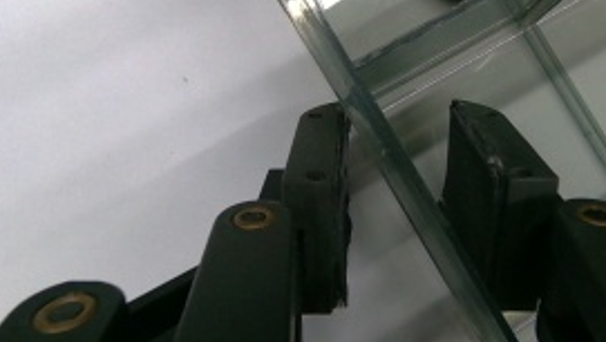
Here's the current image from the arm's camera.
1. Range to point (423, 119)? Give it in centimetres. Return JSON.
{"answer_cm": 11.0}
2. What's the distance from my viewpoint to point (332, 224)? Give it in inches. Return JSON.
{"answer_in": 2.9}
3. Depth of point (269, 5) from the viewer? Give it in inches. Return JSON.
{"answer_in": 4.5}
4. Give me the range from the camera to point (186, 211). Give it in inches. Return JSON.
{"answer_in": 4.5}
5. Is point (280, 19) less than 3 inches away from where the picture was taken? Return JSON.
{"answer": false}
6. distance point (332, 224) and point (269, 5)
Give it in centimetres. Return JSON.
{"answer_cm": 6.4}
